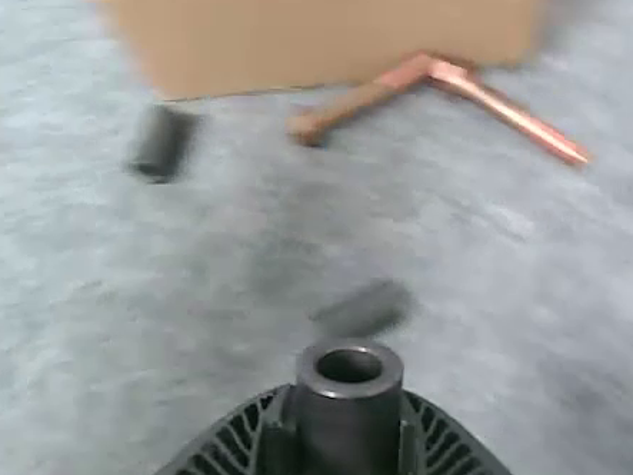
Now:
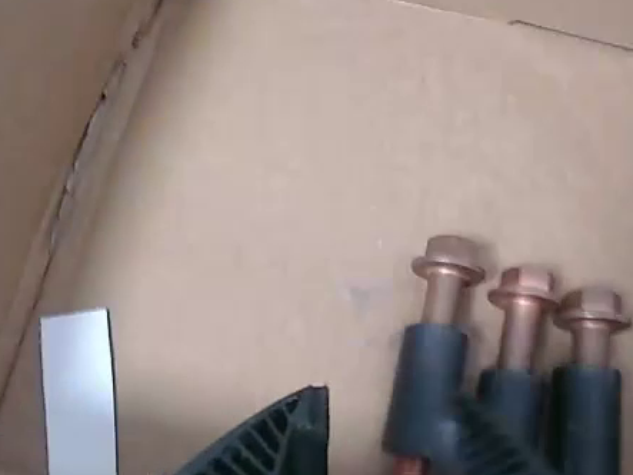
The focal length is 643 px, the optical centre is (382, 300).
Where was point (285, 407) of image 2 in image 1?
on the gripper
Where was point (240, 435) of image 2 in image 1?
on the gripper
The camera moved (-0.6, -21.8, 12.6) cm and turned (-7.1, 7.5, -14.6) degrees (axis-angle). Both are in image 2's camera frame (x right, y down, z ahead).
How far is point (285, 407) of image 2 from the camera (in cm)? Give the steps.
In image 1: it moves with the camera, so can't triangulate
Depth by eye ≈ 12.1 cm
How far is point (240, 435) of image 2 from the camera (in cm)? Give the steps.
In image 1: it moves with the camera, so can't triangulate
Depth by eye ≈ 11.2 cm
